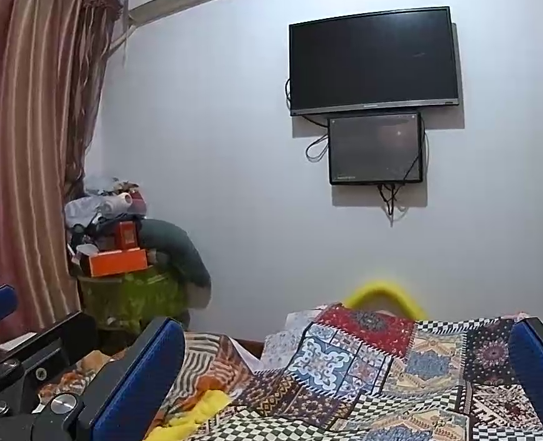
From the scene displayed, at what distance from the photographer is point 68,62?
195.1 centimetres

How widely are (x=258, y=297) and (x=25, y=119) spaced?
155.2 centimetres

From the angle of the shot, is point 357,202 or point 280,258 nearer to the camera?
point 357,202

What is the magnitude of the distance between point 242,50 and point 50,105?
1.117m

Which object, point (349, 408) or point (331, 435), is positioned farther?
point (349, 408)

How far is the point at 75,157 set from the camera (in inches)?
82.84

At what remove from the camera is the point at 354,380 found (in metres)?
0.759

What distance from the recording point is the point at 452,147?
1430mm

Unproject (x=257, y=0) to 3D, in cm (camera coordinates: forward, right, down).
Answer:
(174.5, -11.1, -111.1)

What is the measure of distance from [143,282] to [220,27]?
1330mm

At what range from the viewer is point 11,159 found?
5.345ft

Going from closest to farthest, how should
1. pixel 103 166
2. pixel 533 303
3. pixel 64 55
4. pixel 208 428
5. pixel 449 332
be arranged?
pixel 208 428 < pixel 449 332 < pixel 533 303 < pixel 64 55 < pixel 103 166

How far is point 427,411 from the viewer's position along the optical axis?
56.2 centimetres

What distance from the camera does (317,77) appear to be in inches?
62.13

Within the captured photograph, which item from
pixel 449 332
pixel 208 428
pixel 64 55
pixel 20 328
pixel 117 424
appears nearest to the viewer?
pixel 117 424

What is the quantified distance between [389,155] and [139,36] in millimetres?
1699

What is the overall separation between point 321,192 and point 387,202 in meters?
0.299

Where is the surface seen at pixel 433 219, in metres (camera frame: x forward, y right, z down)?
(1.500, 0.665, -0.003)

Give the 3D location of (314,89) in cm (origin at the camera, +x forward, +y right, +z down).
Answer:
(158.8, 17.3, -56.1)

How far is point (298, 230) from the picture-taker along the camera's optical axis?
177.1cm

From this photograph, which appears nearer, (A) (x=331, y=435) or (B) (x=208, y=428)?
(A) (x=331, y=435)

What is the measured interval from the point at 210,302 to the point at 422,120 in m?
1.388

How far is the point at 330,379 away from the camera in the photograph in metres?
0.762
